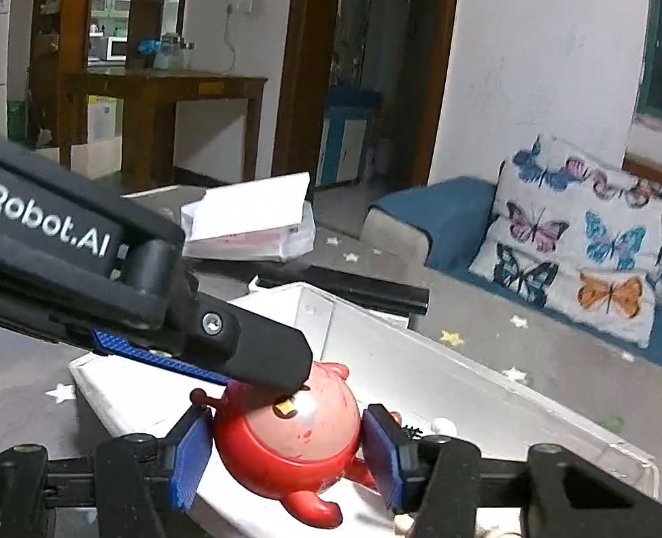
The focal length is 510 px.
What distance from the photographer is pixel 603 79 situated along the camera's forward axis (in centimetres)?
163.3

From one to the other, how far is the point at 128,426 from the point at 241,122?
8.465ft

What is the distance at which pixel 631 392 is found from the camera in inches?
16.98

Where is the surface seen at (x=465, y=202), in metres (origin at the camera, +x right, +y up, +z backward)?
(0.422, 0.210, -1.540)

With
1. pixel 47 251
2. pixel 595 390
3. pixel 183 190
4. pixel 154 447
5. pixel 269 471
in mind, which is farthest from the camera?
pixel 183 190

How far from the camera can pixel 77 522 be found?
0.224 metres

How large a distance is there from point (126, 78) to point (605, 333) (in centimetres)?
216.5

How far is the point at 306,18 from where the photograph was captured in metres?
2.317

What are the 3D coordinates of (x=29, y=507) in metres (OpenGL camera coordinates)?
(-0.045, -0.036, -0.060)

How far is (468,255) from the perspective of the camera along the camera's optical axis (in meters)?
1.605

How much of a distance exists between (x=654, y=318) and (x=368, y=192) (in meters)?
2.361

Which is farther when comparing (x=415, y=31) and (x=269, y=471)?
(x=415, y=31)

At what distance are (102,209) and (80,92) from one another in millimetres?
2707

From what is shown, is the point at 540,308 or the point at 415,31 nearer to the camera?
the point at 540,308

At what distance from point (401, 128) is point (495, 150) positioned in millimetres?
1806

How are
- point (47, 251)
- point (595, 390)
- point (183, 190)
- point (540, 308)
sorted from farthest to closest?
1. point (540, 308)
2. point (183, 190)
3. point (595, 390)
4. point (47, 251)

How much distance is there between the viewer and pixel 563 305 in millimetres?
1374

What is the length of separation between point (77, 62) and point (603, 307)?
409.2 cm

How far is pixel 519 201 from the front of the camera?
1572 millimetres

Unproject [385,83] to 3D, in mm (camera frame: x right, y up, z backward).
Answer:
(439, 1432, -3712)

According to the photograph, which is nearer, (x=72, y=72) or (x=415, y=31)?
(x=72, y=72)

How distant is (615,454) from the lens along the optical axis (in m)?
0.249

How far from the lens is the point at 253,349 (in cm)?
13.1
